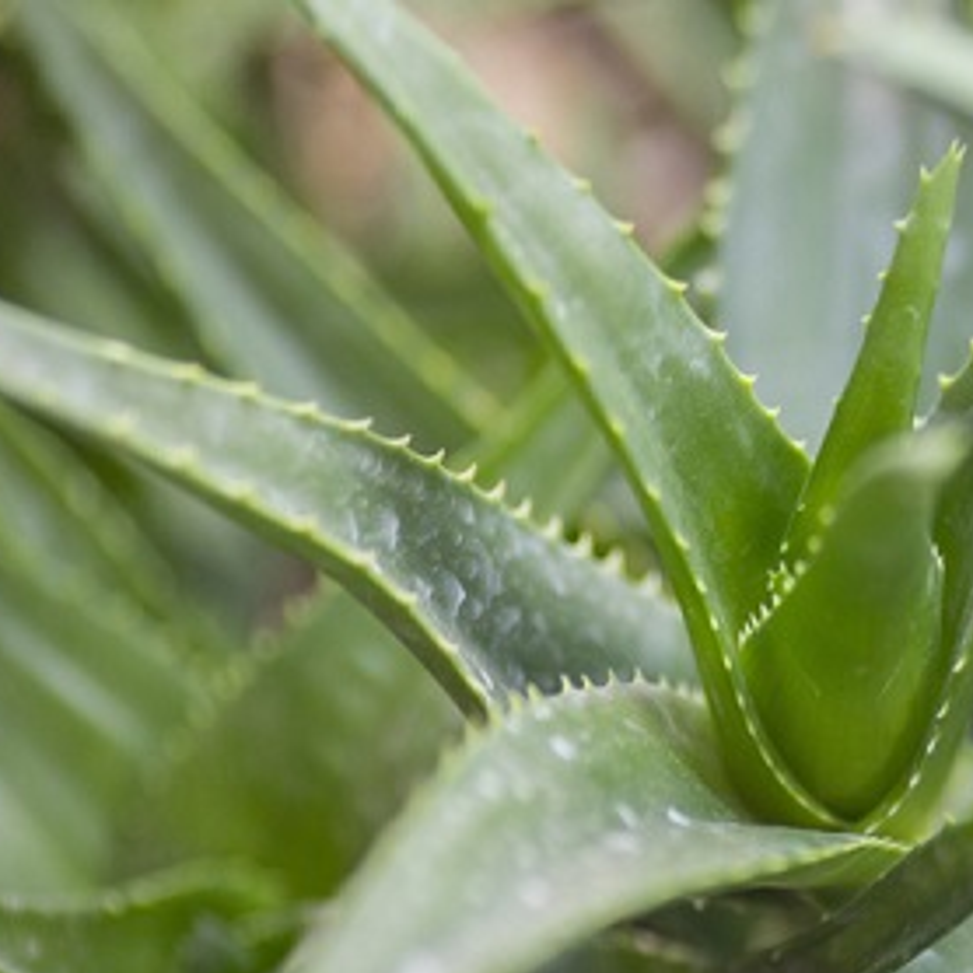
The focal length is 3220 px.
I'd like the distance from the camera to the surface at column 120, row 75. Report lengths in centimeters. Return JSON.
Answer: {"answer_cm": 105.5}
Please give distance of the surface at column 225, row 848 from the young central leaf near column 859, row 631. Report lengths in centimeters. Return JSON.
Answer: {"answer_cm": 30.6}
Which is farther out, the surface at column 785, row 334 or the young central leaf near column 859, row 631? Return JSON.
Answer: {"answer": "surface at column 785, row 334"}
